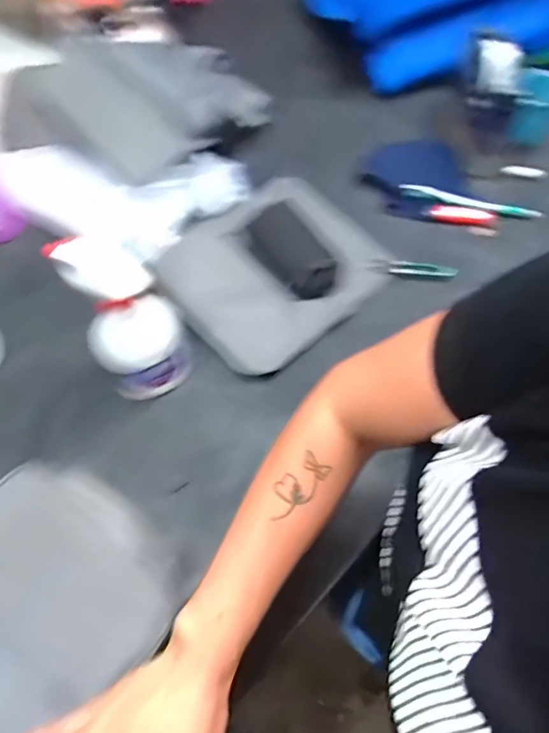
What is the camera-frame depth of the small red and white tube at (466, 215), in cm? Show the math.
Edges: (427, 212), (496, 220)
True size parallel to the image plane: about 9.9 cm
Size in the image = sqrt((496 - 427)^2 + (220 - 212)^2) = 69 px
Focal length: about 480 px
Depth = focal length * true size / size in the image = 480 * 9.9 / 69 = 68.9 cm
